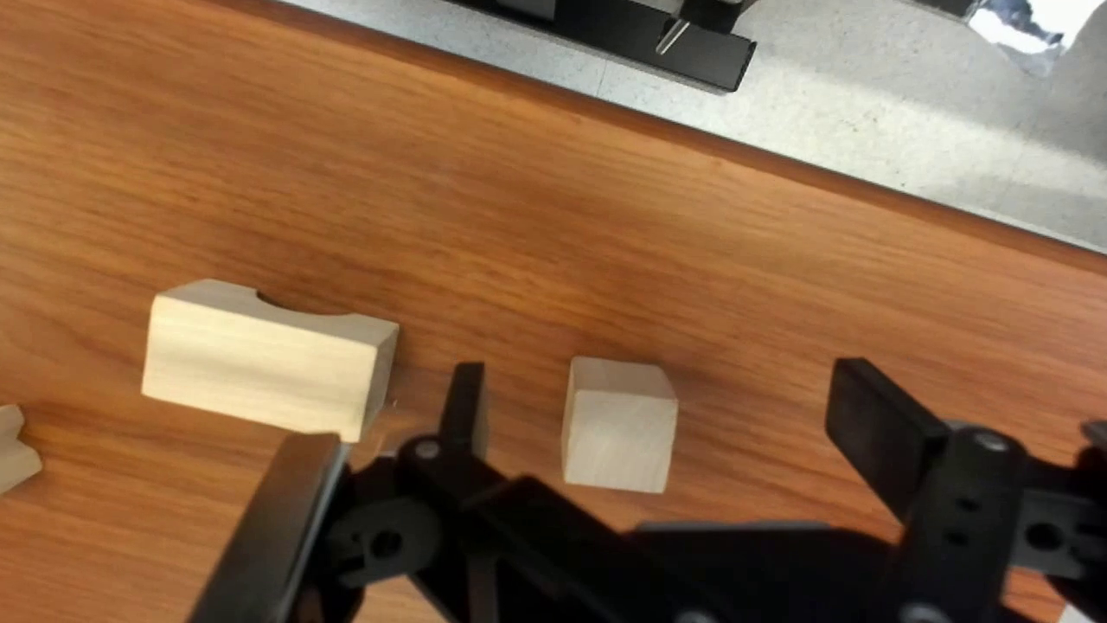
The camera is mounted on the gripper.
Prompt: If a robot correctly reported which side of the cube @ <617, 437> the rectangular block @ <255, 362> is on, what did it report, right or left?
Response: left

Prompt: Scanning the image from left to right, is the rectangular block @ <255, 362> passed before the cube @ <617, 437>?
Response: yes

